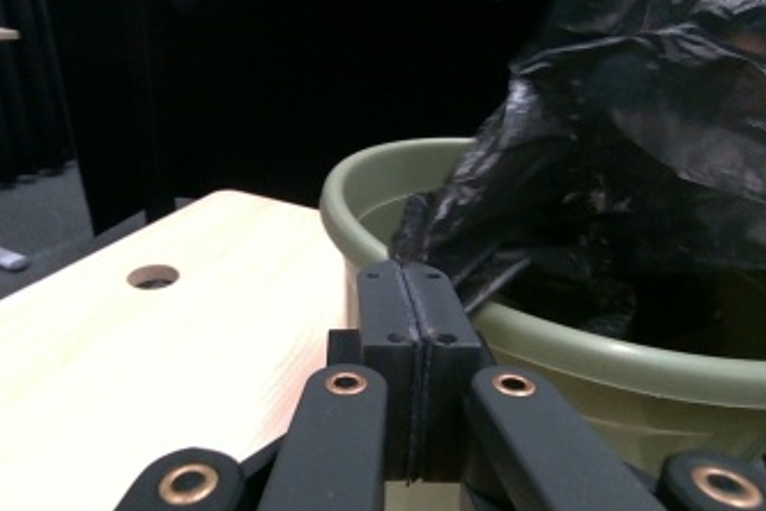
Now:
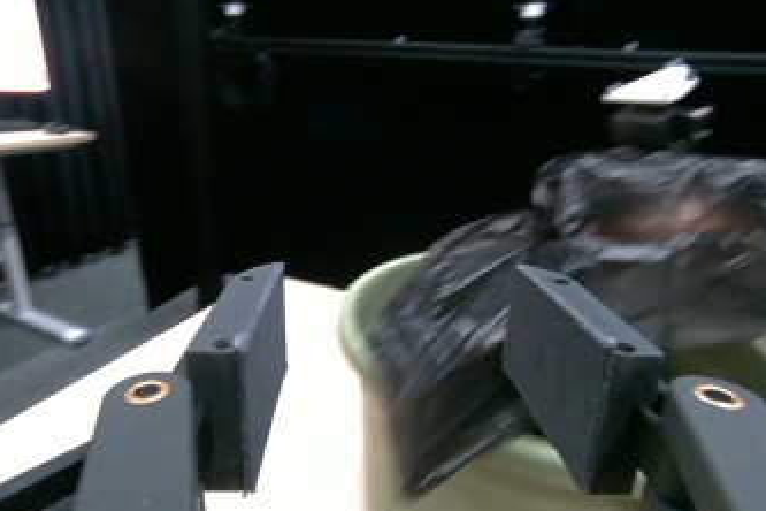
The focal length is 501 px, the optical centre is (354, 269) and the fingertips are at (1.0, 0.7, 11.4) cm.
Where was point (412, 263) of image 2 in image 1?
[409, 143]
